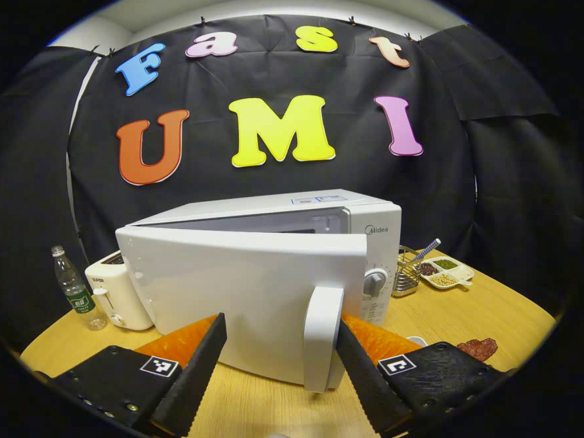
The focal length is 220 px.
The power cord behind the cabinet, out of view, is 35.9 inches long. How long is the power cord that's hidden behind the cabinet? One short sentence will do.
The power cord is 35.9 inches long.
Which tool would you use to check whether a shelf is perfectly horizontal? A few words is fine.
A spirit level
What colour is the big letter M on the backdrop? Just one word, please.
Yellow
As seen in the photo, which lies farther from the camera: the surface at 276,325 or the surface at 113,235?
surface at 113,235
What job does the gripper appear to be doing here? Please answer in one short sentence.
It seems to be opening or closing the door of a microwave.
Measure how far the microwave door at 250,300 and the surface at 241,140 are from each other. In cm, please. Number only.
66.9
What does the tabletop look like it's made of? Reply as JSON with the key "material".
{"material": "wood"}
